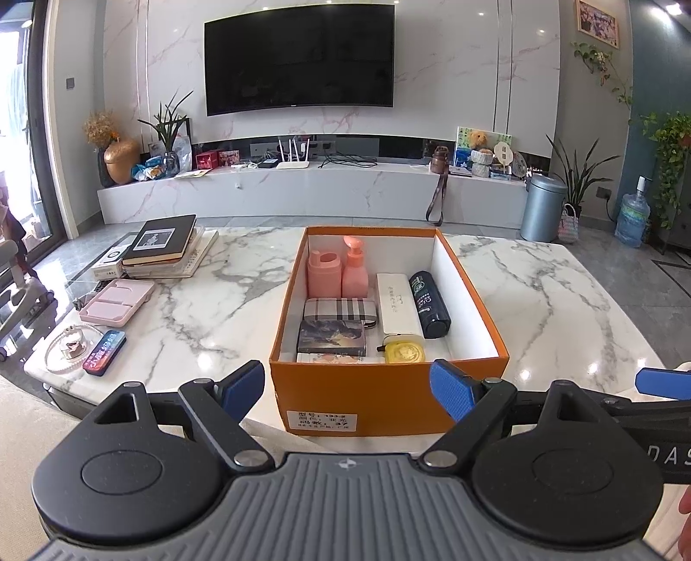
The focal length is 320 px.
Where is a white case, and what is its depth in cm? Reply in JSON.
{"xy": [396, 304], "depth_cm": 45.4}
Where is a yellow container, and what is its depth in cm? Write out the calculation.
Location: (405, 351)
Edges: (384, 353), (424, 352)
Span in pixels = sqrt((424 - 384)^2 + (353 - 352)^2) = 40 px
True span ≈ 4.9 cm
Distance from the camera = focal length * true span / span in pixels = 320 * 4.9 / 40 = 39.2 cm
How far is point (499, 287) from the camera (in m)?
0.55
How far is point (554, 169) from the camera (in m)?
1.79
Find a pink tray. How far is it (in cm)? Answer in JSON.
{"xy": [117, 301], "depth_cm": 46.8}
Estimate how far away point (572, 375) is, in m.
0.36
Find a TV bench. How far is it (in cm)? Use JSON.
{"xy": [302, 189], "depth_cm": 181.3}
